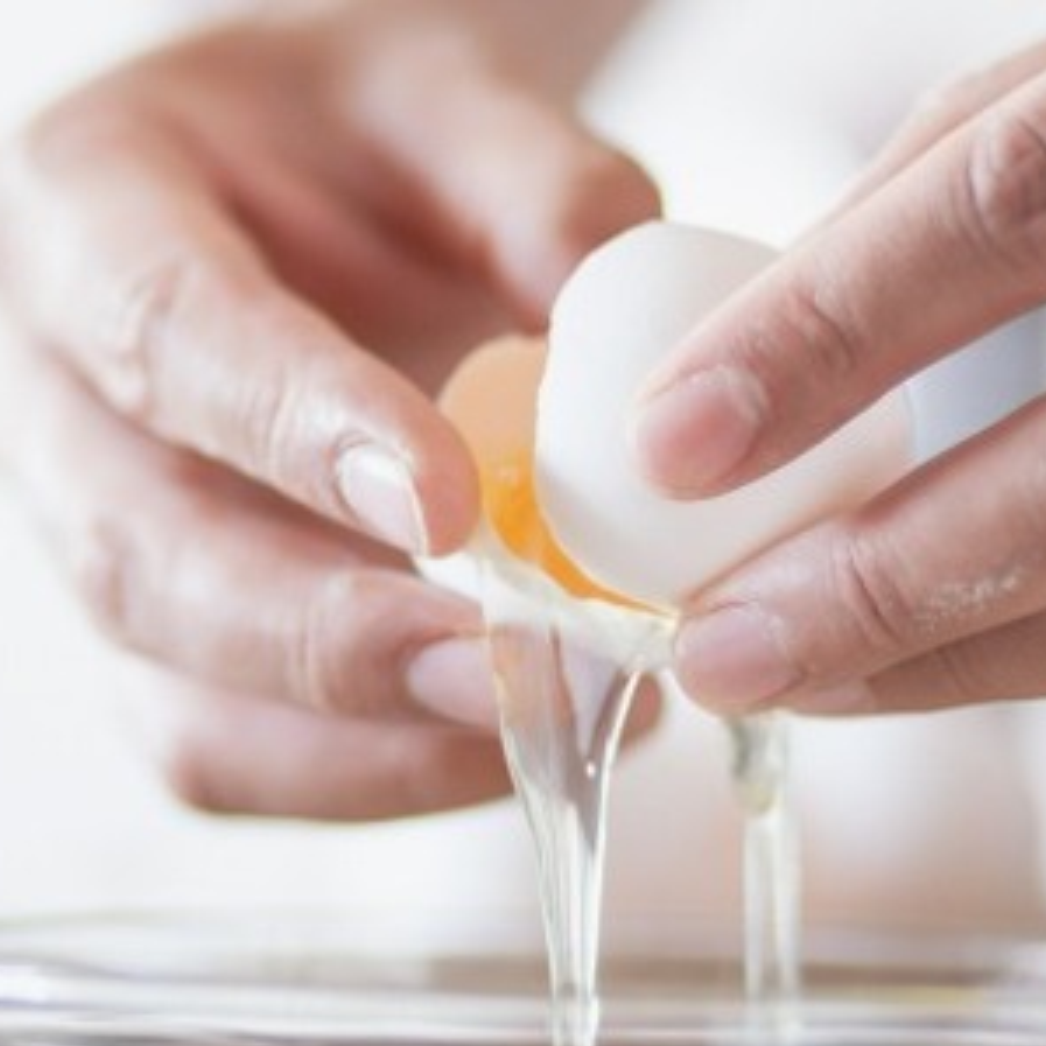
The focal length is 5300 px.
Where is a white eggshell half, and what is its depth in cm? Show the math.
Pixel: (603, 404)
Edge pixels: (589, 257), (743, 557)
Apparent span = √((743 − 589)² + (557 − 257)²) = 337 px
Actual span ≈ 3.8 cm
Depth = focal length × actual span / apparent span = 5300 × 3.8 / 337 = 59.8 cm
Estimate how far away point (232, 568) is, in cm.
68.6
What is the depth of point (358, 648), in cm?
66.6
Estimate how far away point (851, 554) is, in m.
0.575
